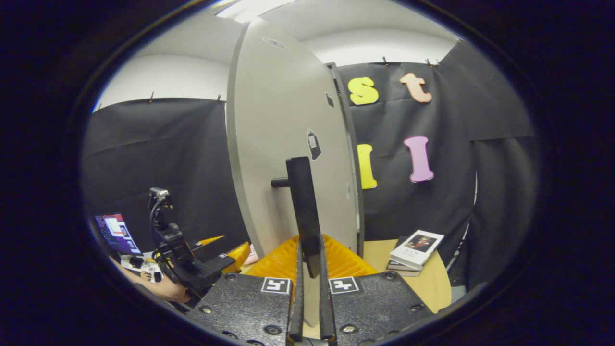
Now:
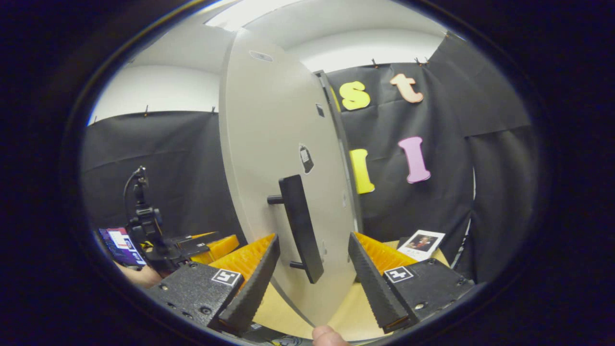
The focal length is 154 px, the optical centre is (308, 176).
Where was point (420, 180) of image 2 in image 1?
[423, 180]
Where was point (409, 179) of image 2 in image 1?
[412, 178]
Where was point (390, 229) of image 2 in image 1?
[390, 227]
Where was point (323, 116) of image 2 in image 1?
[332, 105]
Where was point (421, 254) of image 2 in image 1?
[419, 254]
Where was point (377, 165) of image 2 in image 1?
[381, 162]
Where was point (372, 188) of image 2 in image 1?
[374, 184]
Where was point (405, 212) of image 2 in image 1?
[406, 211]
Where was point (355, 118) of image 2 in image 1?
[363, 113]
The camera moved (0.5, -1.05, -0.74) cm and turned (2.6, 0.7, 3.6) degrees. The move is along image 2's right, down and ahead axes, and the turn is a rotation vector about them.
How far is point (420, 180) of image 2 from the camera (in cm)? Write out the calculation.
Match in image 1: (423, 180)
Lens distortion: too large to triangulate
Depth by eye ≈ 70.5 cm
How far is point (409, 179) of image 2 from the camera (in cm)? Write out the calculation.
Match in image 1: (412, 178)
Lens distortion: too large to triangulate
Depth by eye ≈ 73.2 cm
